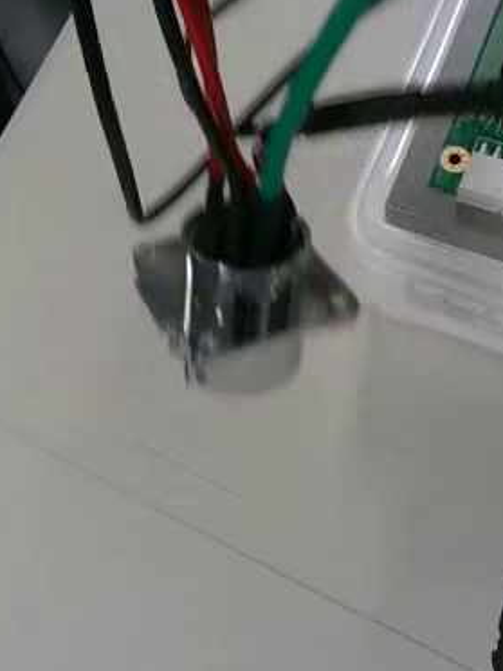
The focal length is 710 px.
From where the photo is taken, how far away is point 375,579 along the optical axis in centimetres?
33.5

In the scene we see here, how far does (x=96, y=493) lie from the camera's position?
368mm

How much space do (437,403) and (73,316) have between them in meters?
0.200

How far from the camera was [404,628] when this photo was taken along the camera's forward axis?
0.328m

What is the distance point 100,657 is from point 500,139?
29.1 centimetres

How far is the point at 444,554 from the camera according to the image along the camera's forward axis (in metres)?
0.332

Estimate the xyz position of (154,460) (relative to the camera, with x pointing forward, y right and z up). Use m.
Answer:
(0.367, -0.050, -0.064)

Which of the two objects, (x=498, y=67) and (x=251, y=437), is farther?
(x=251, y=437)

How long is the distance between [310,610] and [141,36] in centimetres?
34.9

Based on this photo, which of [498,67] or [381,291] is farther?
[381,291]

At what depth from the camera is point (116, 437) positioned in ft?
1.227

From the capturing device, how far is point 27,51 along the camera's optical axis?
4.294 ft

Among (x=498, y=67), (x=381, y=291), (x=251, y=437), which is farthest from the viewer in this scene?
(x=251, y=437)

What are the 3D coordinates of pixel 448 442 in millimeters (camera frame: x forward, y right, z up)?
(344, 92, -50)

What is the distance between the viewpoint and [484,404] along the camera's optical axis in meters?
0.345

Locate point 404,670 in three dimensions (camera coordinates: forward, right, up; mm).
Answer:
(323, 66, -144)

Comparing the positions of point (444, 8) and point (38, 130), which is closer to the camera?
point (444, 8)

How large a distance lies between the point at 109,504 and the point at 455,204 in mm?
237

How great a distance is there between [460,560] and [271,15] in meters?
0.321

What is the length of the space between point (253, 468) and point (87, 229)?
0.553ft

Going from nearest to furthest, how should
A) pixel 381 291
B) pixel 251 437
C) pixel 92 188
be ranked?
1. pixel 381 291
2. pixel 251 437
3. pixel 92 188

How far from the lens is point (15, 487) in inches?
14.81

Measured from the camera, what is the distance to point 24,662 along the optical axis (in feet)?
1.155
